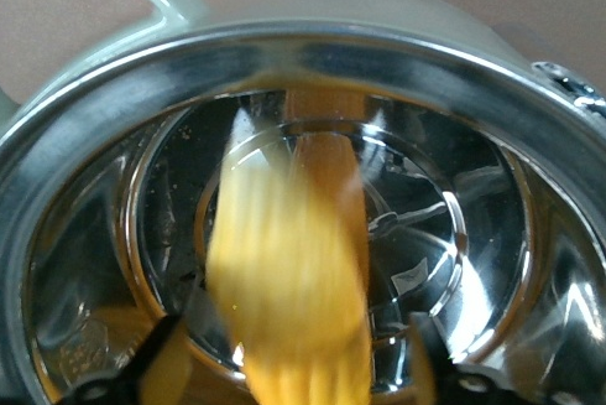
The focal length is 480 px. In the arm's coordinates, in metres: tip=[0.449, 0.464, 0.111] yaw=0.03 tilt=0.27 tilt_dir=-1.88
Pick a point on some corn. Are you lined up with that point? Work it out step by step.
Corn: pixel (292, 275)
Spot straight below the gripper: (300, 327)
Gap right in the picture ≈ -0.001 m
Gap up in the picture ≈ 0.023 m
Picture right, in the arm's axes = (cos(yaw), sin(yaw)) = (cos(0.03), sin(0.03)) = (1.000, 0.030)
Picture up, in the arm's axes = (-sin(yaw), cos(yaw)) = (-0.030, 1.000)
Move = gap right × picture right + gap up × picture up = -0.001 × (1.000, 0.030) + 0.023 × (-0.030, 1.000) = (-0.002, 0.023) m
Target = tip + move = (0.449, 0.464) + (-0.002, 0.023) = (0.447, 0.487) m
Length of the move = √((-0.002)² + 0.023²) = 0.023 m
Lined up (within 0.02 m)? 0.023 ≥ 0.02, so no
